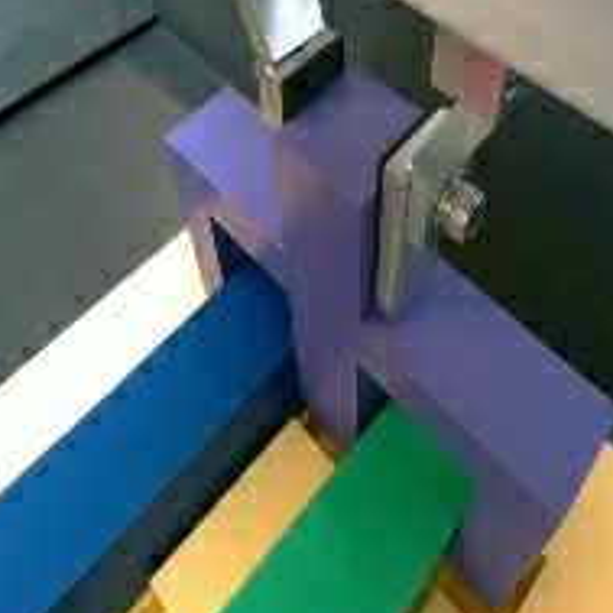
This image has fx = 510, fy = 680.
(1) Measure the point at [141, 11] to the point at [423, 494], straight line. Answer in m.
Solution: About 0.413 m.
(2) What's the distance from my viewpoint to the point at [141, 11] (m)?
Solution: About 0.447 m.
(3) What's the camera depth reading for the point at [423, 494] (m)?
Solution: About 0.156 m.
